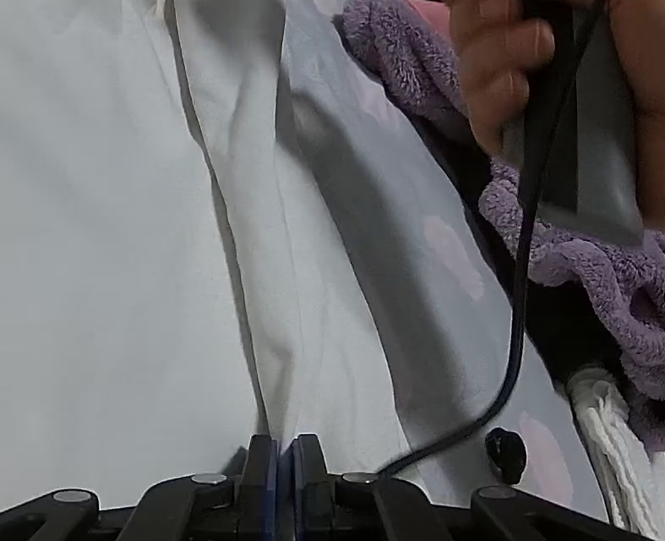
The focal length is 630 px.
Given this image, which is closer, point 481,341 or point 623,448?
point 481,341

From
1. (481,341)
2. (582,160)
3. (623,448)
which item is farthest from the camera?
(623,448)

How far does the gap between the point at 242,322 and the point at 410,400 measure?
96 millimetres

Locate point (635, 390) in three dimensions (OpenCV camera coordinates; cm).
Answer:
(26.0, 9.8, 48.7)

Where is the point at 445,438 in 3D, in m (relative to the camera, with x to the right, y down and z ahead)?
(0.049, 0.070, 0.258)

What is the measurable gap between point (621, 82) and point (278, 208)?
0.423 feet

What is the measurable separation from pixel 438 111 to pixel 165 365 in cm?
43.0

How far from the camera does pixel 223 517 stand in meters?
0.102

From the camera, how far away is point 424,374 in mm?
277

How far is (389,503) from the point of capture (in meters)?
0.095

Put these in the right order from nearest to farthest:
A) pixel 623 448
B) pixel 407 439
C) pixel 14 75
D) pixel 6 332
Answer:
1. pixel 6 332
2. pixel 14 75
3. pixel 407 439
4. pixel 623 448

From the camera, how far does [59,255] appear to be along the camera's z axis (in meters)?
0.141

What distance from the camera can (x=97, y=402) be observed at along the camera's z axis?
0.128m

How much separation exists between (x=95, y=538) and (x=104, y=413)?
47 millimetres

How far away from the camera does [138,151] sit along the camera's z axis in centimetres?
19.1

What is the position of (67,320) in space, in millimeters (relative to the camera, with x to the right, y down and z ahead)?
(-60, 11, 133)

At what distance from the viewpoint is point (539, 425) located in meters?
0.373

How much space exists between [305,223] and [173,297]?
9.5cm

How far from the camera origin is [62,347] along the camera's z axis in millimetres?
128

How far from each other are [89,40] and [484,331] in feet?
0.915

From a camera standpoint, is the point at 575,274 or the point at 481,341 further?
the point at 575,274

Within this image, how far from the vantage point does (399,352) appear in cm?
26.8

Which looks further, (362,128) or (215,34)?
(362,128)
